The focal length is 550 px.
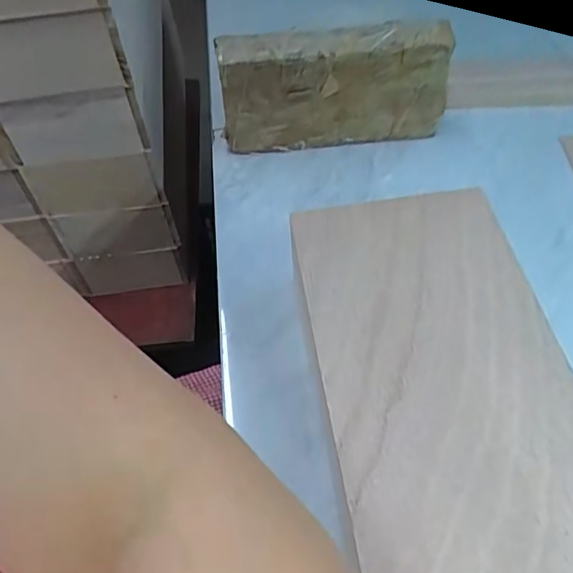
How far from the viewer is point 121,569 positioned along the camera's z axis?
15.6 centimetres

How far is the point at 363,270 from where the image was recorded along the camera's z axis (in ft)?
1.176

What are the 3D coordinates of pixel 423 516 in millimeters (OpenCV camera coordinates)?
(67, 113, 269)

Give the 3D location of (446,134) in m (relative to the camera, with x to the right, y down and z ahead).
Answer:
(0.160, -0.153, 0.549)

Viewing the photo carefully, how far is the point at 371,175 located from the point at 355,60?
105 mm

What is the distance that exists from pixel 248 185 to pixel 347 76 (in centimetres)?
13.7

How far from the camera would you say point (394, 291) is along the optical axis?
13.76 inches

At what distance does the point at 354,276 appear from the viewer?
0.358 meters

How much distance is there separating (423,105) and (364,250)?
224 millimetres

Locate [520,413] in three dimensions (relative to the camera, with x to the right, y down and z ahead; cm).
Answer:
(12.9, 7.0, 30.0)

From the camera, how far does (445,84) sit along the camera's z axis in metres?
0.507

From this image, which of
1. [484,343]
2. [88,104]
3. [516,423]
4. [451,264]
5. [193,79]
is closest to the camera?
[516,423]

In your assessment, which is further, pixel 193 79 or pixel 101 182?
pixel 193 79

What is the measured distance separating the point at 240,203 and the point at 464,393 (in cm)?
29.6

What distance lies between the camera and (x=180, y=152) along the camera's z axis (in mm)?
1050

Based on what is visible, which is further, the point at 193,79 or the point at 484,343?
the point at 193,79

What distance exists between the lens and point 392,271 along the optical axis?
1.174ft

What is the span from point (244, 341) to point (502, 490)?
21.7cm

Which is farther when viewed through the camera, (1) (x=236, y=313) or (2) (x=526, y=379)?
(1) (x=236, y=313)

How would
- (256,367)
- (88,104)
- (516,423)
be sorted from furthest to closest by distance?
(88,104) > (256,367) > (516,423)

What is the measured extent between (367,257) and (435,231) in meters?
0.055

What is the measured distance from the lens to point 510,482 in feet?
0.903

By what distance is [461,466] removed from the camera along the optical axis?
0.926ft
